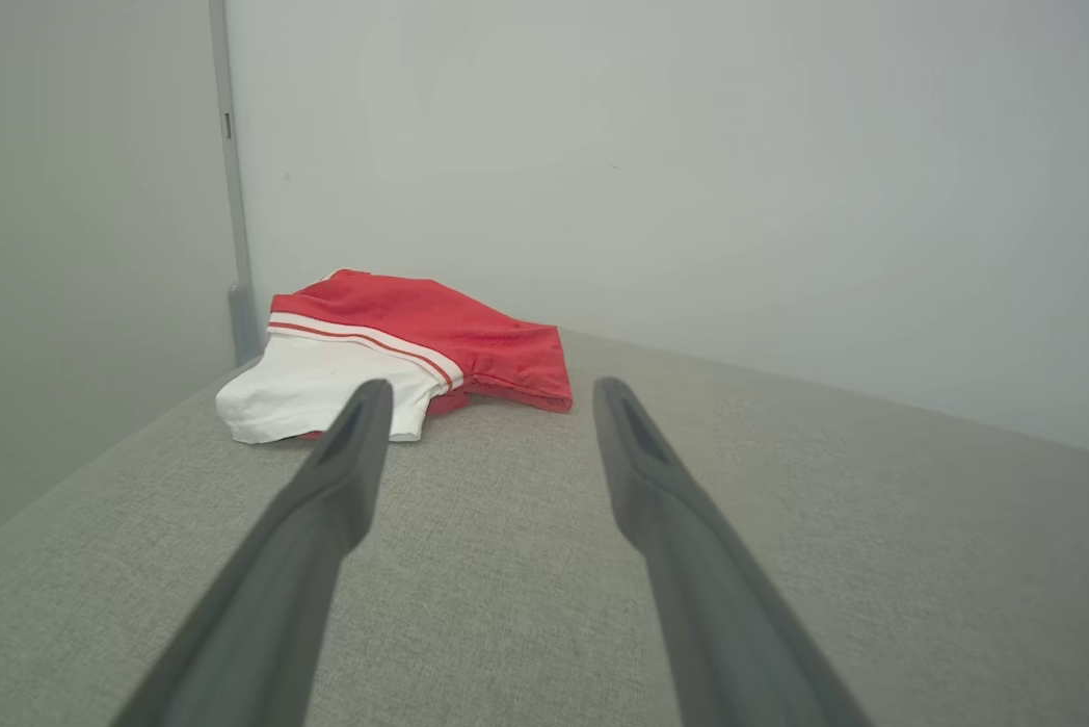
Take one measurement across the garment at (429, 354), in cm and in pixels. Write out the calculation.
Physical size ≈ 22.0 cm
Opposite edges: (263, 357), (563, 353)
Size in pixels = √((563 − 263)² + (357 − 353)²) = 300 px
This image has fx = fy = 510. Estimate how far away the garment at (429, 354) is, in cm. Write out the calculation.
Distance = focal length × physical size ÷ size in pixels = 510 × 22.0 ÷ 300 = 37.4 cm
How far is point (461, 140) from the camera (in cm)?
71.0
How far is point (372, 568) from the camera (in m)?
0.258
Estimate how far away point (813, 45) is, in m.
0.553
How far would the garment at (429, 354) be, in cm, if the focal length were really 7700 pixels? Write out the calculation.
Distance = focal length × physical size ÷ size in pixels = 7700 × 22.0 ÷ 300 = 564.7 cm
